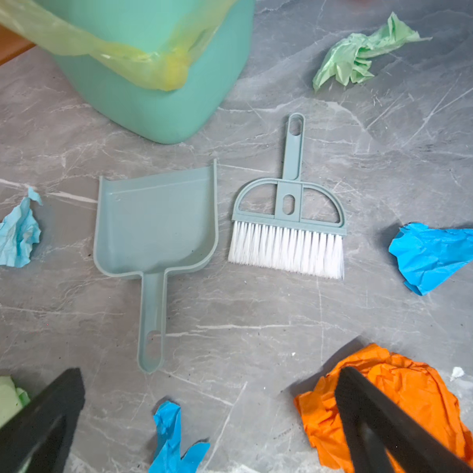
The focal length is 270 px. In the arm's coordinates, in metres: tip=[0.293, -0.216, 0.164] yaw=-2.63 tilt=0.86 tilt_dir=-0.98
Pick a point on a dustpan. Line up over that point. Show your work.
Dustpan: at (155, 239)
Spot straight below the gripper: (222, 363)
Offset right in the picture ≈ -0.068 m
Offset up in the picture ≈ 0.110 m
Picture right, in the arm's axes = (cos(yaw), sin(yaw)) = (cos(-2.63), sin(-2.63)) = (-0.872, -0.490)
Picture up, in the arm's axes = (-sin(yaw), cos(yaw)) = (0.490, -0.872)
Move = offset right · picture right + offset up · picture up = -0.068 · (-0.872, -0.490) + 0.110 · (0.490, -0.872) = (0.113, -0.063) m
Target = tip + move = (0.293, -0.216) + (0.113, -0.063) = (0.406, -0.279) m
Distance to move = √(0.113² + (-0.063)²) = 0.129 m
Lined up before the move (within 0.02 m)? 0.129 ≥ 0.02, so no
